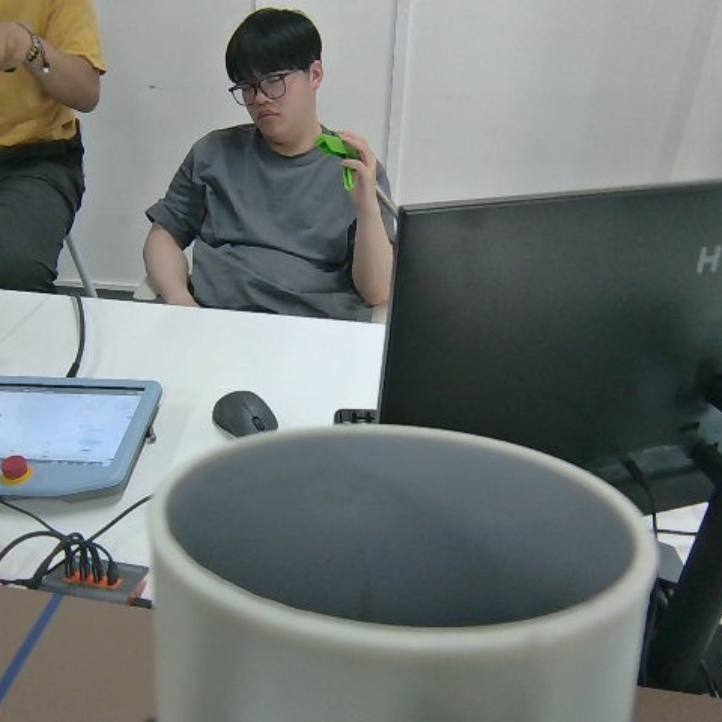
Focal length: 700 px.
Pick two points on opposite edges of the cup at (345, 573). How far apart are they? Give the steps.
True span ≈ 7.5 cm
Opposite edges: (155, 573), (655, 573)
Span in the image = 655 - 155 = 500 px
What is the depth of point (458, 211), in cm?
41.7
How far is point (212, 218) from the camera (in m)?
1.537
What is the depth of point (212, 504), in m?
0.140
